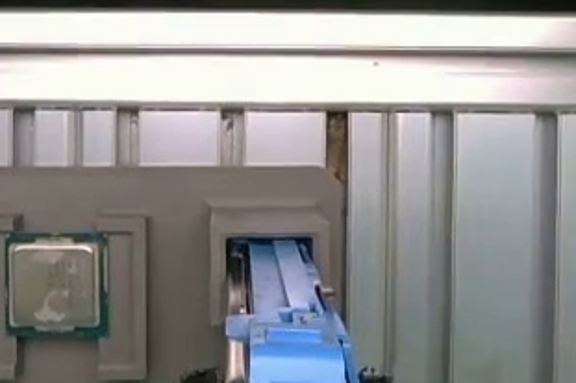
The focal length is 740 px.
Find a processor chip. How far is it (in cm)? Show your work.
Location: (54, 269)
Endpoints: (56, 234), (56, 335)
Apparent size = 335 - 234 = 101 px
True size ≈ 3.7 cm
Depth = focal length · true size / apparent size = 740 · 3.7 / 101 = 27.1 cm
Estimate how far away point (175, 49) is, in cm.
27.9
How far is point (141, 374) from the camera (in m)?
0.262
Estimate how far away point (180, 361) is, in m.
0.270
